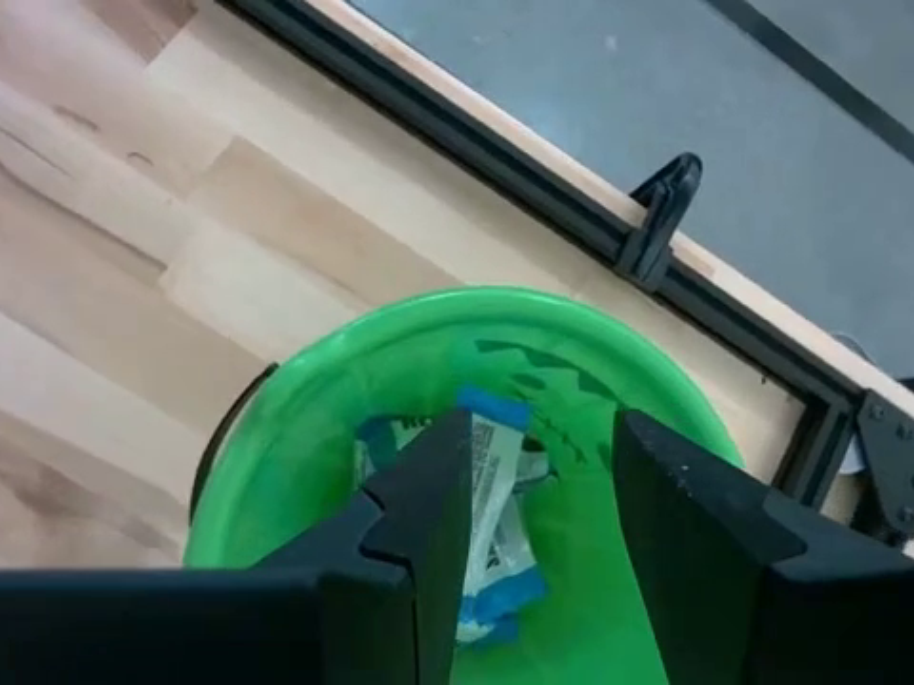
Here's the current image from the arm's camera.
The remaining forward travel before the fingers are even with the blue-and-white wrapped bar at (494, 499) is 111mm.
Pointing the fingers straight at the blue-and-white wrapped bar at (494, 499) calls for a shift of 13mm to the left and 90mm down.
